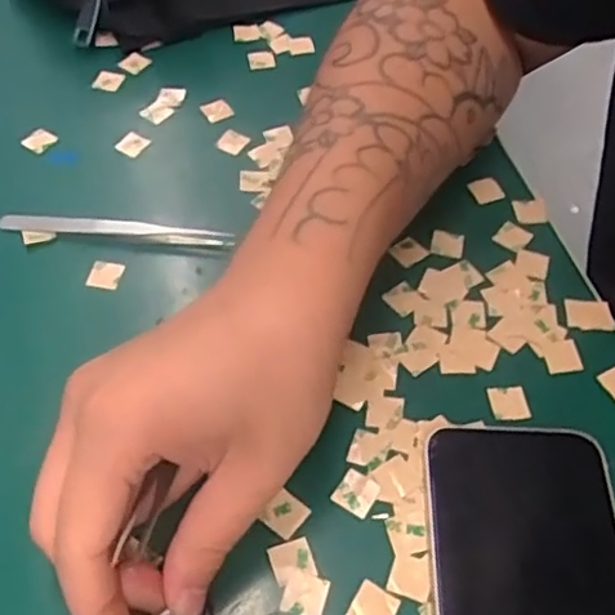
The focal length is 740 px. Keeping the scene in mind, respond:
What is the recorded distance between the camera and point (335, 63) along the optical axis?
0.34m

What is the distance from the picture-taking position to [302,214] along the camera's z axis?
0.28 m

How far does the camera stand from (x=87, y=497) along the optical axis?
0.22m

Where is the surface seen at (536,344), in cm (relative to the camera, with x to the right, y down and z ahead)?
(10.3, 1.7, 33.4)

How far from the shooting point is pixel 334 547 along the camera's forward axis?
0.28 metres

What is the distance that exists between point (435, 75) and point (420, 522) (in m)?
0.19

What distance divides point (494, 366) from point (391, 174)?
9.6 centimetres

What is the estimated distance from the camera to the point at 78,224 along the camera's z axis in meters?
0.37

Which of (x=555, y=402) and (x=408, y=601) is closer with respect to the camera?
(x=408, y=601)

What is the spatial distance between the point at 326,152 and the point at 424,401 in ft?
0.37

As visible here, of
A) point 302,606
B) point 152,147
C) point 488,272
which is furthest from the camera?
point 152,147

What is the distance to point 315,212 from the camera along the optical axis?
280mm

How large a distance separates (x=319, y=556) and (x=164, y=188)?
0.20 m

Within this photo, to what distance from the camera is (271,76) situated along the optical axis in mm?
449

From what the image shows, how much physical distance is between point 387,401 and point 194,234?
0.13 meters

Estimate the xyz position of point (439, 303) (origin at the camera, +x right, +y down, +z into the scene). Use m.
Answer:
(0.061, -0.002, 0.346)

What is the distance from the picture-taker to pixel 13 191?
1.263 feet

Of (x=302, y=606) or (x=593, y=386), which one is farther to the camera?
(x=593, y=386)

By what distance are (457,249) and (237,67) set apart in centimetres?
18.7

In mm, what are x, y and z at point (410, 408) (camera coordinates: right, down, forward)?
(44, 43, 314)

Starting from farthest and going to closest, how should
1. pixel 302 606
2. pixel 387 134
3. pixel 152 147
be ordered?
pixel 152 147 → pixel 387 134 → pixel 302 606

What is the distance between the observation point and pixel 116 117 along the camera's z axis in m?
0.42

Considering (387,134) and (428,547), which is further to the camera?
(387,134)
